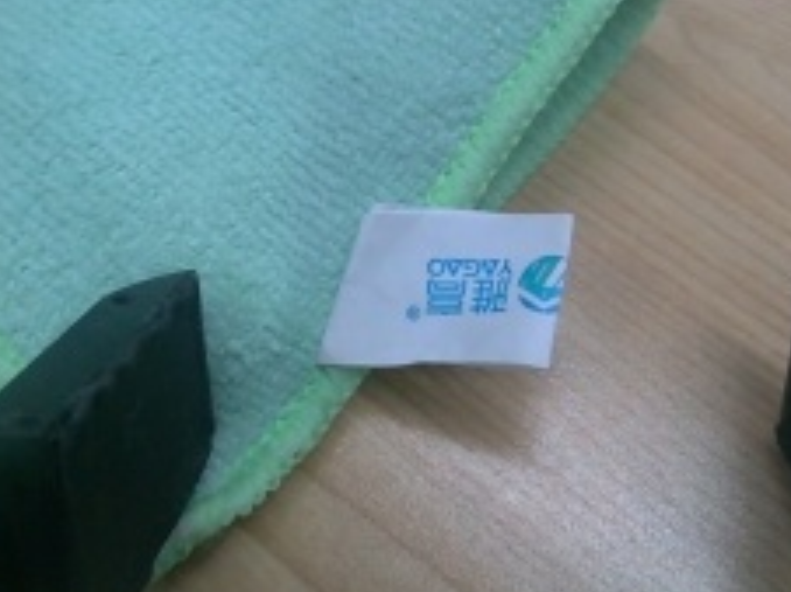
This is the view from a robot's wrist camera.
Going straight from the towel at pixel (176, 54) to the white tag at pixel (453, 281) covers 52 millimeters.
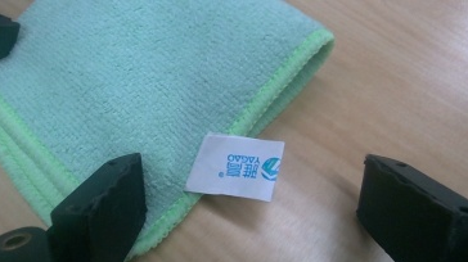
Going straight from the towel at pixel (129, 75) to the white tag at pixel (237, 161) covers 52 millimeters.
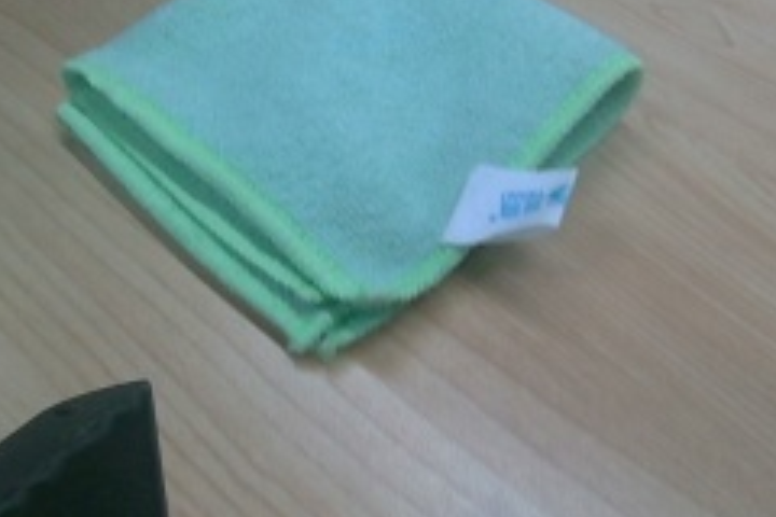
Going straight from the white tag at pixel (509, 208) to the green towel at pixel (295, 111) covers 69 millimeters.
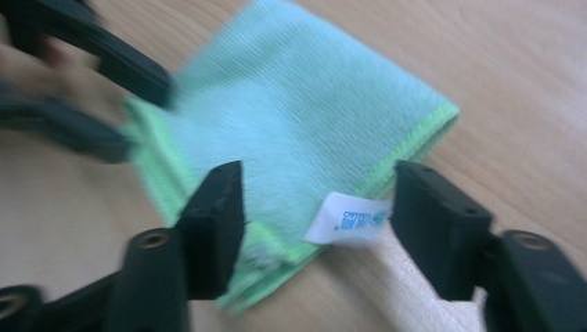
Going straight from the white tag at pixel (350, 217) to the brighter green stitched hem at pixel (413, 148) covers 37 millimeters.
